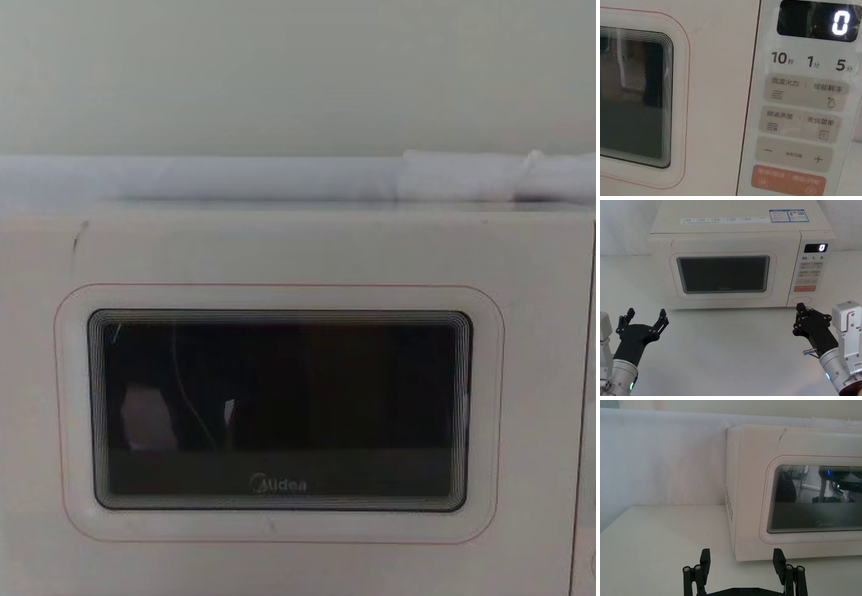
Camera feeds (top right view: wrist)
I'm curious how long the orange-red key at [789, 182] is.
Approximately 5.9 centimetres
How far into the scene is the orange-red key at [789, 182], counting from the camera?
Approximately 25.0 centimetres
